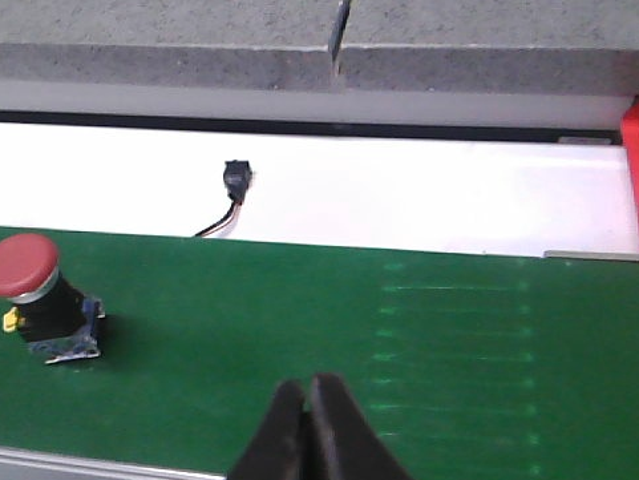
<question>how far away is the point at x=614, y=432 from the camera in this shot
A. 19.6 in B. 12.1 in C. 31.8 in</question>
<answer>B</answer>
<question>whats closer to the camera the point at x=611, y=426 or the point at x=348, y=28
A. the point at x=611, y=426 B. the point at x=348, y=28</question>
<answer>A</answer>
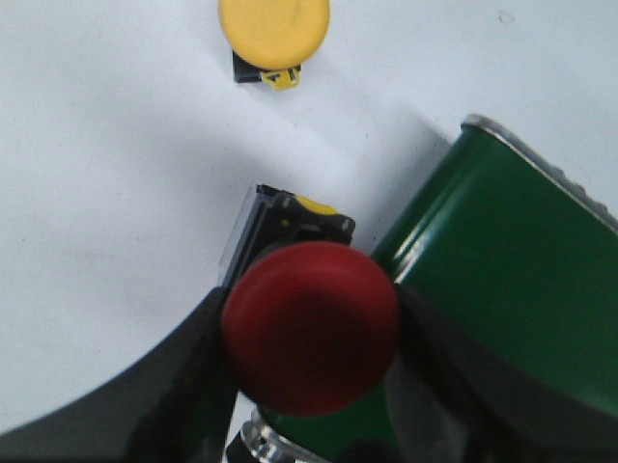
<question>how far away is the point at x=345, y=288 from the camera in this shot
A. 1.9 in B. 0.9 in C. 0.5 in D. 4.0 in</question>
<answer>D</answer>
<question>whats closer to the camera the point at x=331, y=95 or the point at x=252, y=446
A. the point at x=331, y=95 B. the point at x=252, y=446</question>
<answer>B</answer>
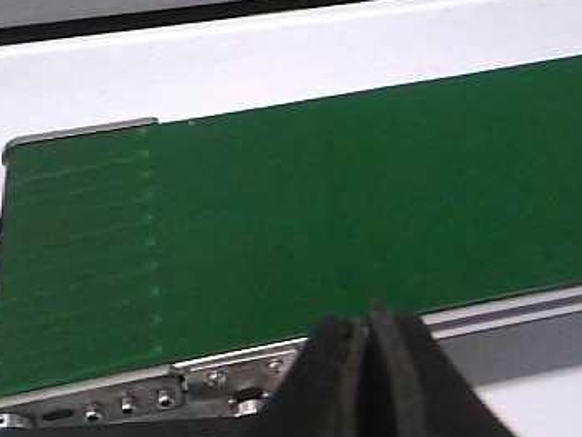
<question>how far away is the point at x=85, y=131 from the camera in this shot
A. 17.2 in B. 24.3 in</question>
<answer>A</answer>
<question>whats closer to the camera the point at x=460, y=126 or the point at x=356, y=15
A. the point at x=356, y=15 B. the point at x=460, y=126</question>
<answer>B</answer>
